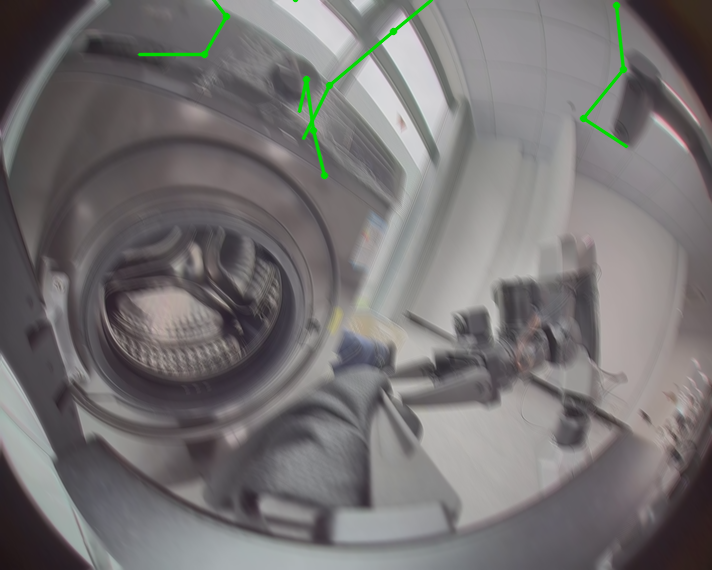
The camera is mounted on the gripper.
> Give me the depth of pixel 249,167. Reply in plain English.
Approximately 175 millimetres.
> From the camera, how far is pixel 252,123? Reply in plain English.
I'd estimate 148 millimetres.
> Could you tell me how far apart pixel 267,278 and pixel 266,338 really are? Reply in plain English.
~282 millimetres
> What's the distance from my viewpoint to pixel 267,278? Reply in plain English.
The depth is 592 millimetres.
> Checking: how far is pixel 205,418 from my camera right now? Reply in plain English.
241 millimetres.
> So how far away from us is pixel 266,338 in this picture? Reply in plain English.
Its depth is about 365 millimetres.
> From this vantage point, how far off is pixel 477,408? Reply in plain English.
1009 millimetres or so.
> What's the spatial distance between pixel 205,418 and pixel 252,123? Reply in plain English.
Around 442 millimetres.
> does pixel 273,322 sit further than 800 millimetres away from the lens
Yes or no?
no
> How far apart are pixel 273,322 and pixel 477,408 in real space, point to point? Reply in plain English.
Roughly 1388 millimetres in a straight line.
